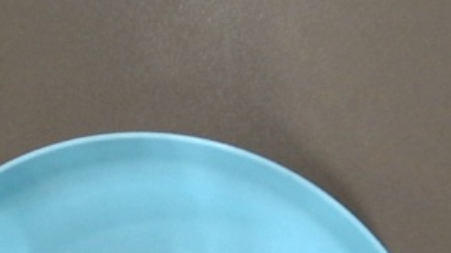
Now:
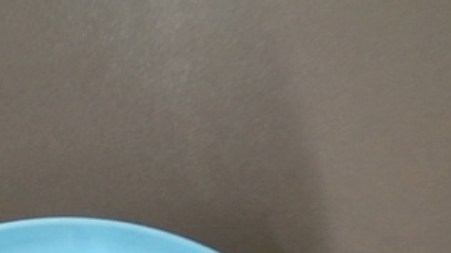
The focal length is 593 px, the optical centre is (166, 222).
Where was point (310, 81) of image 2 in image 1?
[374, 11]
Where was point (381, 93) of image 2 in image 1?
[445, 23]
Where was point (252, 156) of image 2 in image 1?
[316, 84]
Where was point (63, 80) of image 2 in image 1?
[138, 10]
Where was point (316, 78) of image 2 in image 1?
[381, 8]
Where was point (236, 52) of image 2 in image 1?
out of view
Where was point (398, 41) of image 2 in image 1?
out of view
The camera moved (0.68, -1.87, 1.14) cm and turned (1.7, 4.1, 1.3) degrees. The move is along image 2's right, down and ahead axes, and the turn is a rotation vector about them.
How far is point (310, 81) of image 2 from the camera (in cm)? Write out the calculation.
Match in image 1: (374, 11)
Lens distortion: small
Corrected for the turn = (374, 11) rotated by (-1.7, -4.1, -1.3) degrees = (321, 31)
Shift in y = 31 − 81 = -50 px
Pixels from centre = 31 − 222 = -191 px
Depth = (focal length × move down − pixels from centre × move ahead) / shift = (593 × (-1.87) − (-191) × 1.14) / (-50) = (-1108.91 − (-217.74)) / (-50) = -891.17 / (-50) = 17.8 cm
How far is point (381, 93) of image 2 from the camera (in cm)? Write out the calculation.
Match in image 1: (445, 23)
Lens distortion: small
Corrected for the turn = (445, 23) rotated by (-1.7, -4.1, -1.3) degrees = (388, 42)
Shift in y = 42 − 93 = -51 px
Pixels from centre = 42 − 222 = -180 px
Depth = (focal length × move down − pixels from centre × move ahead) / shift = (593 × (-1.87) − (-180) × 1.14) / (-51) = (-1108.91 − (-205.2)) / (-51) = -903.71 / (-51) = 17.7 cm
